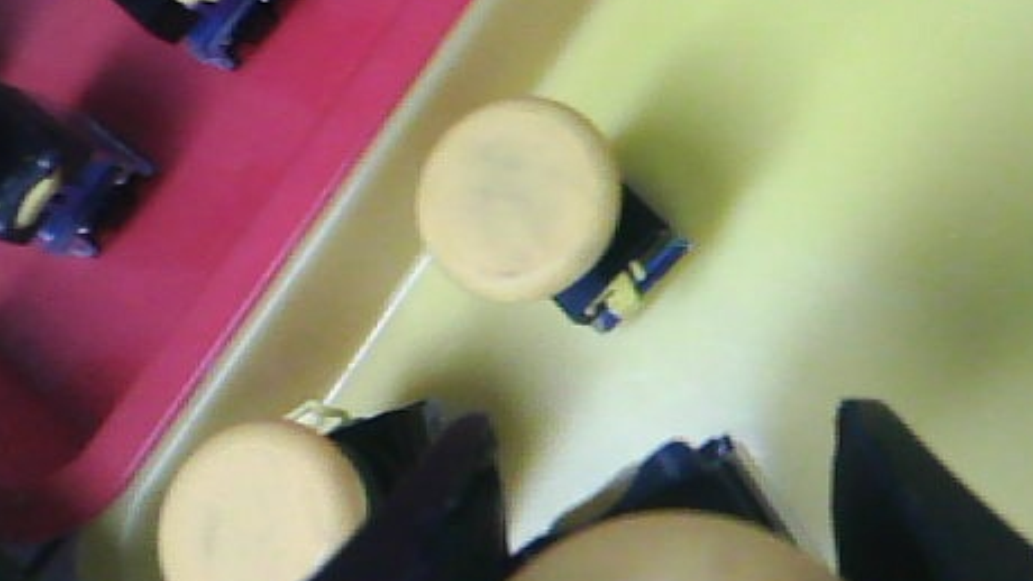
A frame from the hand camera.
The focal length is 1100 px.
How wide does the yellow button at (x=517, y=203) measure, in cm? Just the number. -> 3.7
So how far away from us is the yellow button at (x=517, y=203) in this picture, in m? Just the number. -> 0.200
